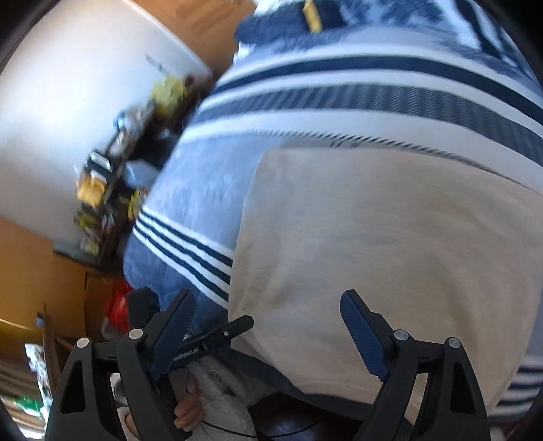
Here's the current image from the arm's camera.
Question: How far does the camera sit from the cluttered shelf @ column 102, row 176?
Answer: 95 cm

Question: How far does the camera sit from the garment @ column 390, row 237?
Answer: 21 cm

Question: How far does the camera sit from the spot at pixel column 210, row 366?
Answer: 27 cm

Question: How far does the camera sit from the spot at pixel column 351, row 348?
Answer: 19 cm

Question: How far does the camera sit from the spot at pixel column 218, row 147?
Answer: 45 cm

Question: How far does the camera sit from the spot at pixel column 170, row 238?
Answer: 42 cm

